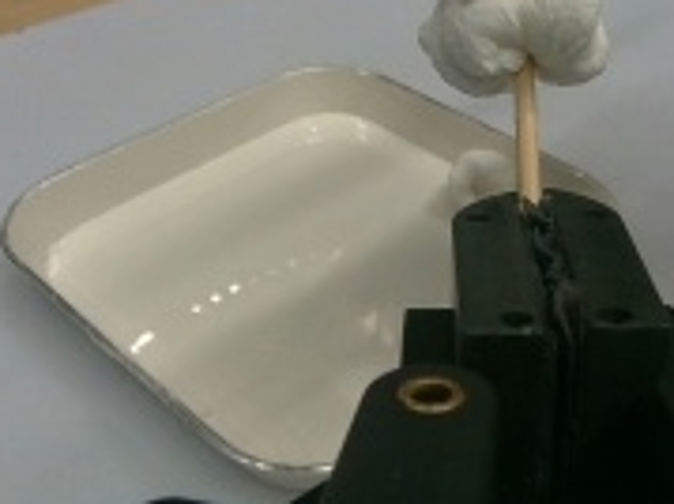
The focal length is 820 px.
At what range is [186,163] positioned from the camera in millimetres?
297

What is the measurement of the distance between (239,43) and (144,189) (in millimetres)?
120

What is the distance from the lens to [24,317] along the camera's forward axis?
0.25m

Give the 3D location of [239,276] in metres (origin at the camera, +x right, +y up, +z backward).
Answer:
(-0.029, -0.007, -0.258)

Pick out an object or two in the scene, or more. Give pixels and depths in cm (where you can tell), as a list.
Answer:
- shallow white rectangular tray (220, 276): 25.8 cm
- thin wooden skewer (525, 141)

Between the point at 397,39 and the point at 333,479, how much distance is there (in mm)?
341

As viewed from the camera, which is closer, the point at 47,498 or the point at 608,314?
the point at 608,314

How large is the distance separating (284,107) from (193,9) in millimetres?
120

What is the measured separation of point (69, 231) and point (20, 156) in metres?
0.06

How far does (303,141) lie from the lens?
0.31 metres

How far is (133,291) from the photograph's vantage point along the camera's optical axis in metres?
0.25

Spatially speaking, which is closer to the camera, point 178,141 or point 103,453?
point 103,453

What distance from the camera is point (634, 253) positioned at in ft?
0.29

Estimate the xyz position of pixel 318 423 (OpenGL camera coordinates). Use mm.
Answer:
(-4, -44, -214)

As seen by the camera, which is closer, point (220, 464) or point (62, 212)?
point (220, 464)

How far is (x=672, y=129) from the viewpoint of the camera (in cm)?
32.0

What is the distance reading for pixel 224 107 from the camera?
0.30 m

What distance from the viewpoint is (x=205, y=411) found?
21.9 centimetres
